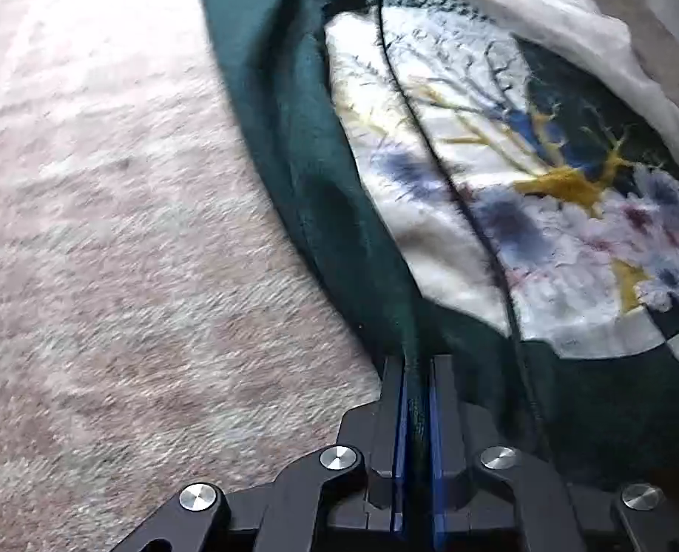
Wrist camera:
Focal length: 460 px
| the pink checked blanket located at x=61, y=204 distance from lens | 14.5 centimeters |
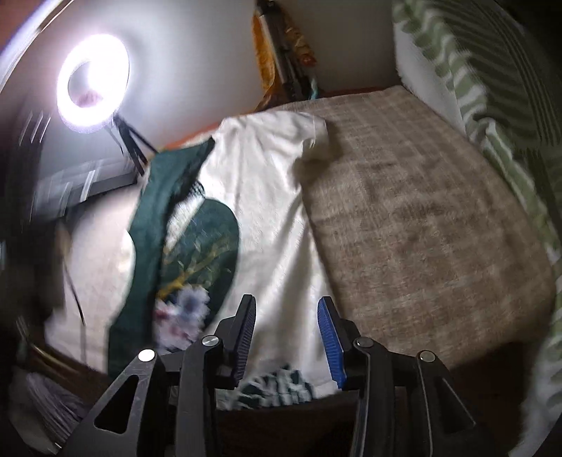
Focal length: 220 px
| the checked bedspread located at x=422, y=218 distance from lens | 19.8 centimeters |
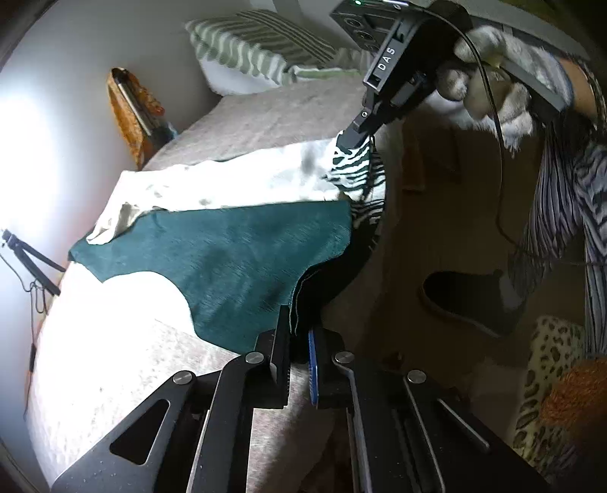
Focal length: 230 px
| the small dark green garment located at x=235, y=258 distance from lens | 16.3 centimeters |
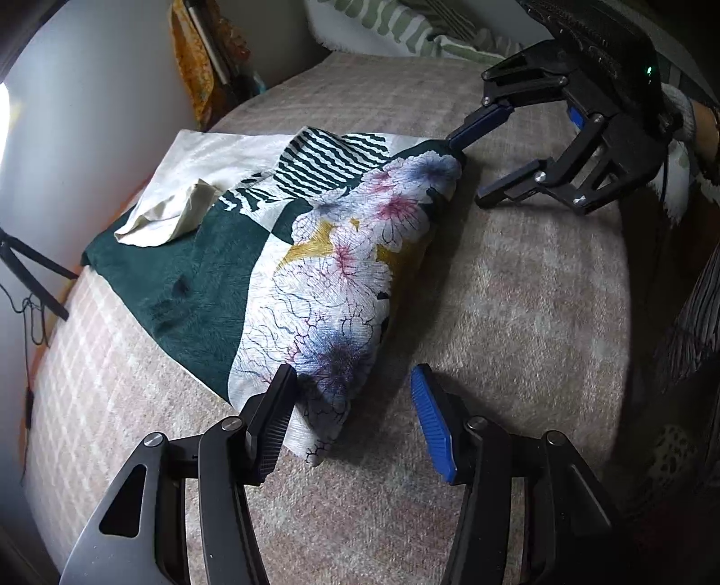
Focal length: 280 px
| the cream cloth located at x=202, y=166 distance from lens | 25.9 centimeters |
